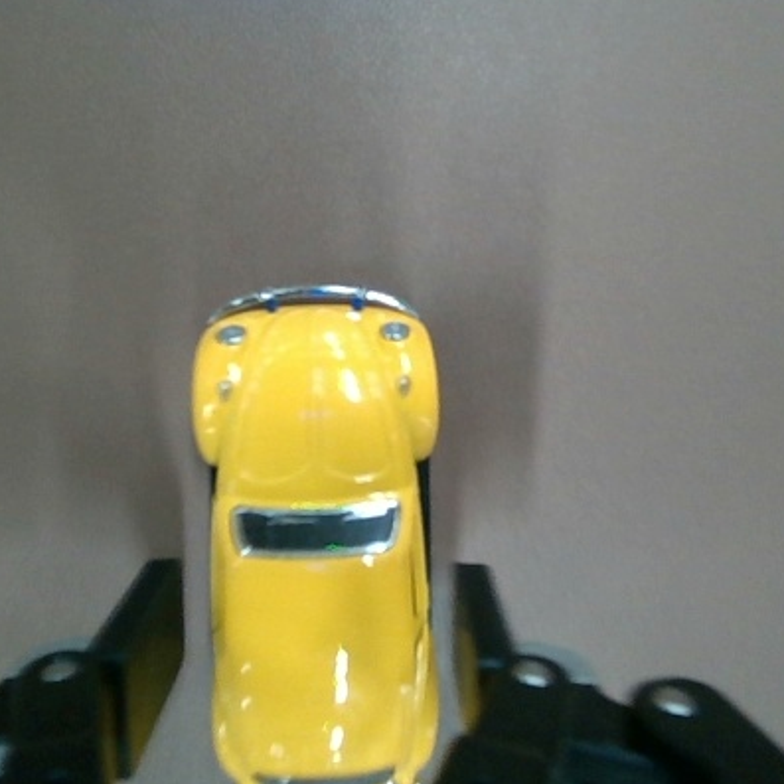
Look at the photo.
[INFO] distance, fingertips to the yellow beetle car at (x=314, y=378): 62 millimeters
